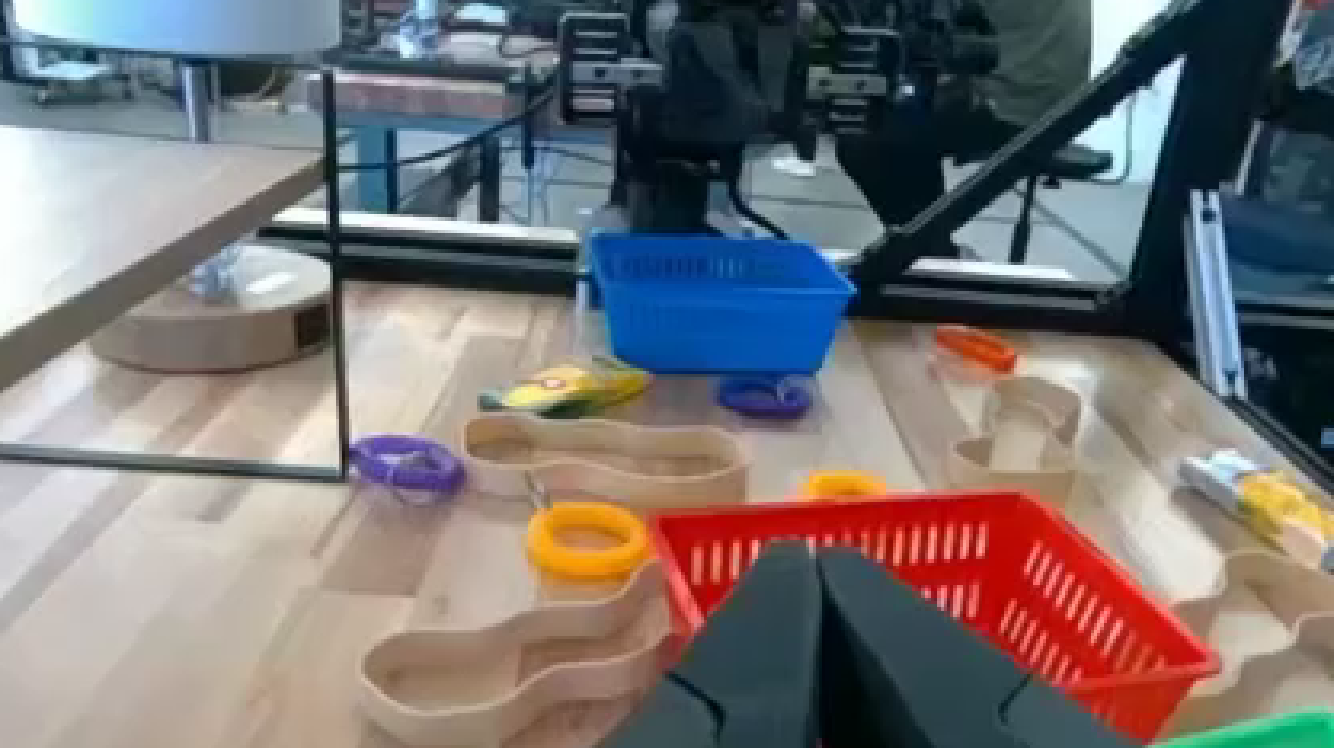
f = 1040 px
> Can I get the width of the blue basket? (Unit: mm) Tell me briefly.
The blue basket: about 85 mm.
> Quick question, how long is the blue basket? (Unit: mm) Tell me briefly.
Maybe 137 mm.
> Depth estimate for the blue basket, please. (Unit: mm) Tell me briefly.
Around 601 mm.
